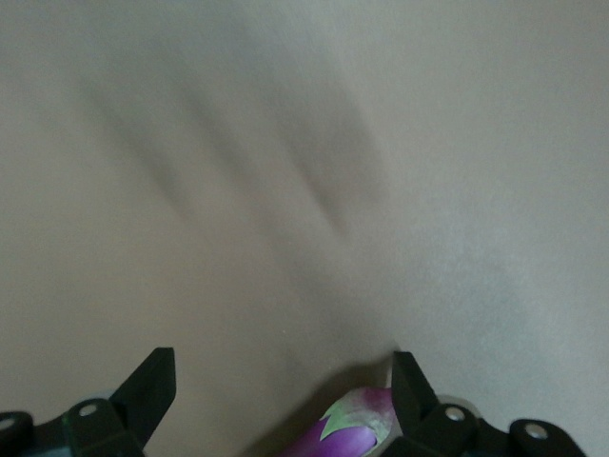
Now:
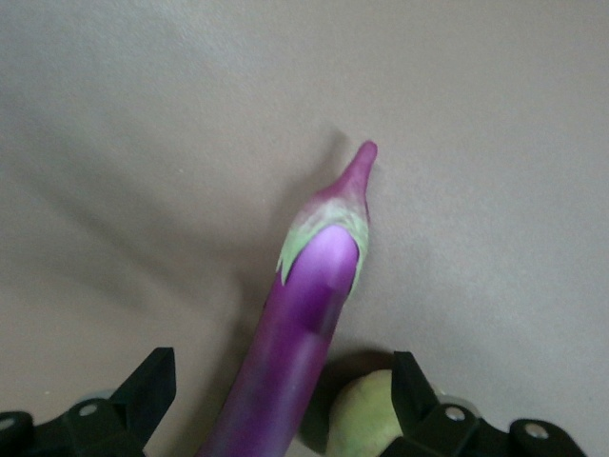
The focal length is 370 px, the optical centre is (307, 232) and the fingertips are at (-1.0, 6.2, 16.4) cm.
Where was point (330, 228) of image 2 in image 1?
[363, 428]
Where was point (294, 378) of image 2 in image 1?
out of view
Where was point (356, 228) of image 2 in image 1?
[380, 433]
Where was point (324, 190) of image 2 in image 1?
[370, 397]
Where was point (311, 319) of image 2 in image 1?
out of view
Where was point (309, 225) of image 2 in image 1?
[351, 418]
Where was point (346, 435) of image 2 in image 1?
out of view
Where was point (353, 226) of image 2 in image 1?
[379, 432]
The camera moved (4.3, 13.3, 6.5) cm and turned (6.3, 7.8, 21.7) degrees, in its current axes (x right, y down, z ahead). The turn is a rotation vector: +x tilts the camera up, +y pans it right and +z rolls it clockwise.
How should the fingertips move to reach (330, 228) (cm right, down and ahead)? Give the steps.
Same point in image 1: (363, 428)
Lens distortion: small
With the camera's turn undone = (363, 428) rotated by (-6.3, -7.8, -21.7) degrees = (394, 449)
Parallax in y = 449 - 228 = 221 px
Pixels from centre = 449 - 232 = 217 px
Depth = (focal length × move down - pixels from centre × move ahead) / parallax = (370 × 13.3 - 217 × 6.5) / 221 = (4921 - 1410.5) / 221 = 3510.5 / 221 = 15.9 cm
Right of the camera = (x - centre x) × depth / focal length = (330 - 307) × 15.9 / 370 = 1.0 cm
Down from the camera = (y - centre y) × depth / focal length = (228 - 232) × 15.9 / 370 = -0.2 cm
From the fingertips = (right, down, depth) - fingertips = (1.0, -0.2, 15.9) - (-1.0, 6.2, 16.4) = (2.0, -6.4, -0.5) cm
Between the fingers? no
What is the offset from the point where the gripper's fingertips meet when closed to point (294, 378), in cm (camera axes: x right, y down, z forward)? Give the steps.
Same point in image 1: out of view, so can't triangulate
Depth by eye ≈ 16.9 cm
Right of the camera = (x - centre x) × depth / focal length = (294 - 307) × 16.9 / 370 = -0.6 cm
Down from the camera = (y - centre y) × depth / focal length = (378 - 232) × 16.9 / 370 = 6.7 cm
From the fingertips = (right, down, depth) - fingertips = (-0.6, 6.7, 16.9) - (-1.0, 6.2, 16.4) = (0.4, 0.5, 0.5) cm
Between the fingers? yes
